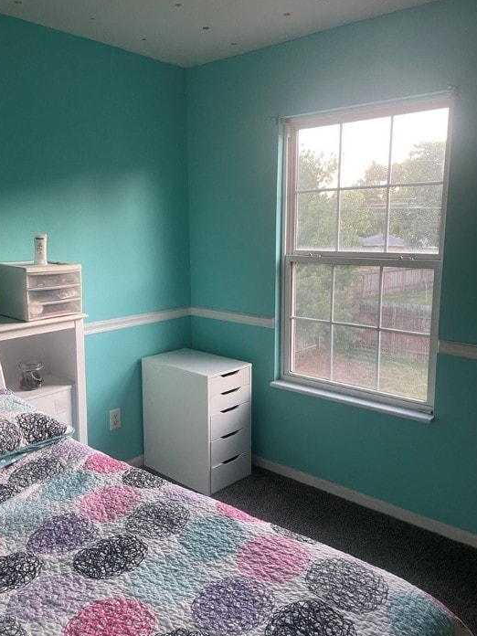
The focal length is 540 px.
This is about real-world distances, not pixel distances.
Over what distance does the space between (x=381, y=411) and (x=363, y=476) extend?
38 cm

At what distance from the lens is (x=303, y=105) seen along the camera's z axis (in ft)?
9.10

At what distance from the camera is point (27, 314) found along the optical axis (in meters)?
2.34

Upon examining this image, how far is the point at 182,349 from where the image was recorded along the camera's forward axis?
3422 millimetres

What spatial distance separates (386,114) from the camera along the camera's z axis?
2.58m

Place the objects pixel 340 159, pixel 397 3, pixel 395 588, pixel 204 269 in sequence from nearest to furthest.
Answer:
pixel 395 588 → pixel 397 3 → pixel 340 159 → pixel 204 269

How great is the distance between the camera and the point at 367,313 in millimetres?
2753

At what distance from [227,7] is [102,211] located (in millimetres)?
1174

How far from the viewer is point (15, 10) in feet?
7.74

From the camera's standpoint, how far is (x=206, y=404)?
113 inches

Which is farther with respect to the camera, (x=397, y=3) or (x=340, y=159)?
(x=340, y=159)

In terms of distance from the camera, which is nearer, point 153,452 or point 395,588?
point 395,588

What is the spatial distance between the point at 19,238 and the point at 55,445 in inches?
42.3

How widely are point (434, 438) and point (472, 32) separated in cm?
176

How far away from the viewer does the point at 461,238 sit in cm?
235

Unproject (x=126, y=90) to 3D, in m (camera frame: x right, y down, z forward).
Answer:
(-0.60, -1.22, 2.92)

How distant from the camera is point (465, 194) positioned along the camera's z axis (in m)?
2.31

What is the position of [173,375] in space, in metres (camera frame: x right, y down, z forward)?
(-0.36, 0.32, 3.02)

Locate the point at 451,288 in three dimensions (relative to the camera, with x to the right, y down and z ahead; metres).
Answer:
(0.95, -0.13, 2.40)

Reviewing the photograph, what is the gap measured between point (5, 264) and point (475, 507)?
238 cm

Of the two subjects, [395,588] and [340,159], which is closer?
[395,588]

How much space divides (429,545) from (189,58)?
2796mm

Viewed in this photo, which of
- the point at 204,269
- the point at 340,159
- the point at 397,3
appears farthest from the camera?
the point at 204,269
